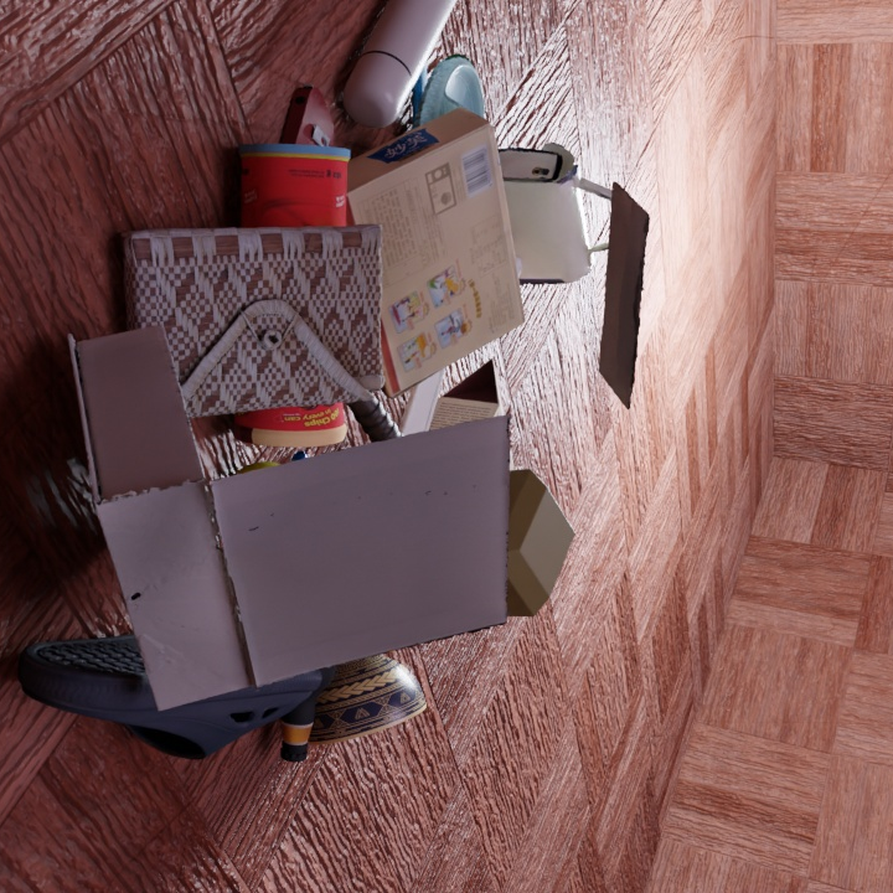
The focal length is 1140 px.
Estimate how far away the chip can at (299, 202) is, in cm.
84.3
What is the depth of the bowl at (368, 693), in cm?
101.9
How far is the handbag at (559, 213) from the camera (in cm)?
122.9
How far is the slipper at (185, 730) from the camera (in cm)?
77.1
